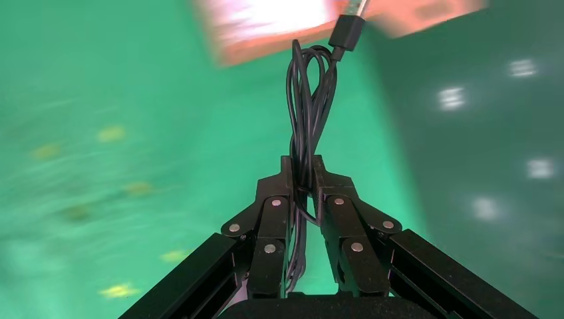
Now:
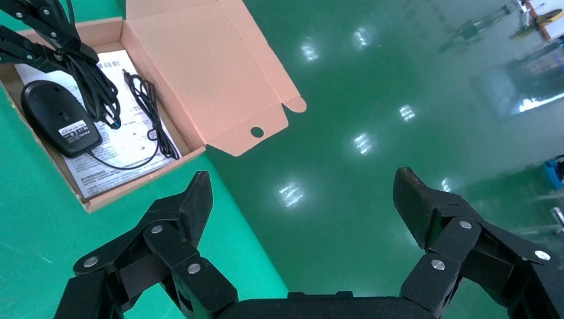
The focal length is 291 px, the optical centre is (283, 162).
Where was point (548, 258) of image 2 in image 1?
on the gripper
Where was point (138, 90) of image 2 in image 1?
out of view
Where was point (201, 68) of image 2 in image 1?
out of view
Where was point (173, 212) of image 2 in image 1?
on the gripper
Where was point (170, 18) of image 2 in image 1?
out of view
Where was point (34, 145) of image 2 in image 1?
out of view
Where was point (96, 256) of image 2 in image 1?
on the gripper
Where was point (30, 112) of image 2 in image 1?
out of view
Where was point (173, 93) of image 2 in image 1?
out of view
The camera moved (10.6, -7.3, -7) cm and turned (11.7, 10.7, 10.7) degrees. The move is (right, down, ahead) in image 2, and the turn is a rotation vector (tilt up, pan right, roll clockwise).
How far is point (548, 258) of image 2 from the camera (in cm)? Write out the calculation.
Same point in image 1: it moves with the camera, so can't triangulate
Depth ≈ 8.5 cm
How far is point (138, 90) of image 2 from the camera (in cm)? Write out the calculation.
Same point in image 1: out of view, so can't triangulate
Depth ≈ 47.2 cm
